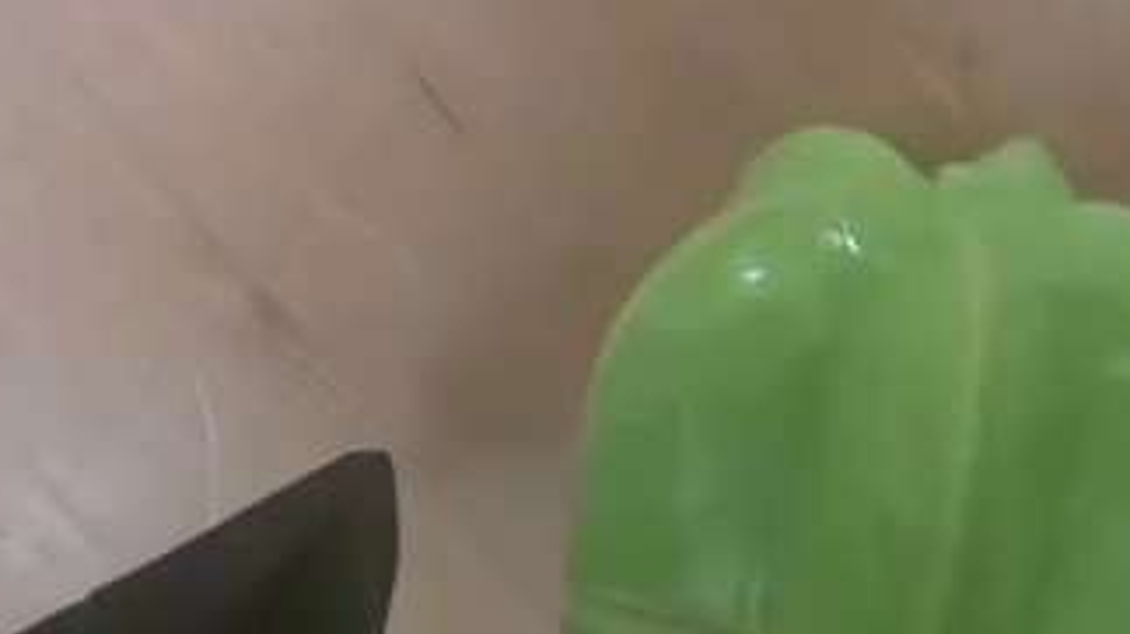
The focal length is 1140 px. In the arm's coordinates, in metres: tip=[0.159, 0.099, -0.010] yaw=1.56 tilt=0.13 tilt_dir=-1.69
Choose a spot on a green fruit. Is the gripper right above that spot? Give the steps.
Green fruit: pixel (925, 527)
Going straight down, the gripper lands at: (777, 506)
Offset right in the picture ~ 0.010 m
Offset up in the picture ~ 0.018 m
Picture right, in the arm's axes = (cos(yaw), sin(yaw)) = (cos(1.56), sin(1.56)) = (0.011, 1.000)
Picture up, in the arm's axes = (-sin(yaw), cos(yaw)) = (-1.000, 0.011)
Move = offset right * picture right + offset up * picture up = 0.010 * (0.011, 1.000) + 0.018 * (-1.000, 0.011) = (-0.018, 0.010) m
Target = tip + move = (0.159, 0.099) + (-0.018, 0.010) = (0.141, 0.109) m
Distance to move = sqrt((-0.018)**2 + 0.010**2) = 0.021 m
Lined up (within 0.02 m)? 0.021 >= 0.02, so no
